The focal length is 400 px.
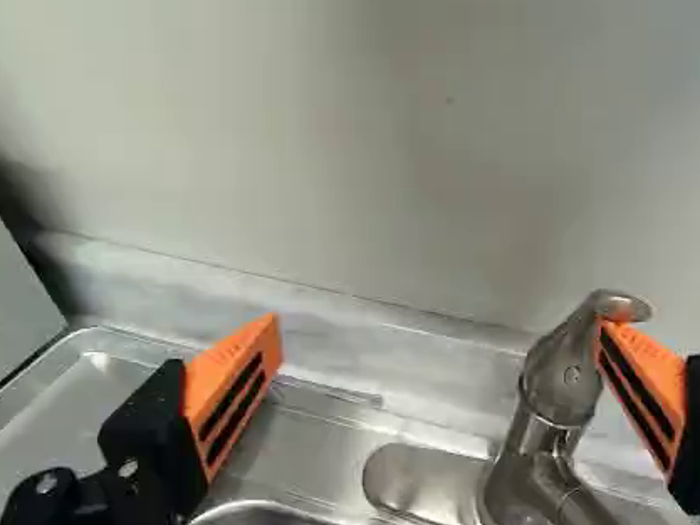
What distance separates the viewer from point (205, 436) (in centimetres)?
13.9

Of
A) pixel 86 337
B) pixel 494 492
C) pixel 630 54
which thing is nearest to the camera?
pixel 630 54

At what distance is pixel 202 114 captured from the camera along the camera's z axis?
33.8cm

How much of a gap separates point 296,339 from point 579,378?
285mm

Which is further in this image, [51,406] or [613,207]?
[51,406]

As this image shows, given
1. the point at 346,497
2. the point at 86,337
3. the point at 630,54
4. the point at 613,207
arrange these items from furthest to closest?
the point at 86,337, the point at 346,497, the point at 613,207, the point at 630,54

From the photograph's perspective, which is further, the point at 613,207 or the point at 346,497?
the point at 346,497

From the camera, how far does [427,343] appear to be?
0.37 meters

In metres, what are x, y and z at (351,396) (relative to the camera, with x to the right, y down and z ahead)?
(0.004, 0.134, 0.421)

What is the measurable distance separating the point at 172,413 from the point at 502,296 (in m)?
0.27

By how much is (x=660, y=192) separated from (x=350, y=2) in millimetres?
238

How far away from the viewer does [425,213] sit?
31.4 centimetres

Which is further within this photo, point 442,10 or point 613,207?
point 613,207

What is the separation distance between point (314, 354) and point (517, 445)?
228mm

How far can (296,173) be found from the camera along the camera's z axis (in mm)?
338

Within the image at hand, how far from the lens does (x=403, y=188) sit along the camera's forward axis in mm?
307

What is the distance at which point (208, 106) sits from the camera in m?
0.33

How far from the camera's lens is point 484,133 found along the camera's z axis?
25.6cm

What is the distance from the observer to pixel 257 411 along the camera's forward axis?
41.9 centimetres

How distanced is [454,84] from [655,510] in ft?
1.24

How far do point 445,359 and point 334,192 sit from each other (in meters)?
0.18

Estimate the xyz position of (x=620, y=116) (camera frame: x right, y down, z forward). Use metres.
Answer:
(0.166, -0.090, 0.214)

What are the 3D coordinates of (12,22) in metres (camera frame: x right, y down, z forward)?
(-0.263, -0.190, 0.352)
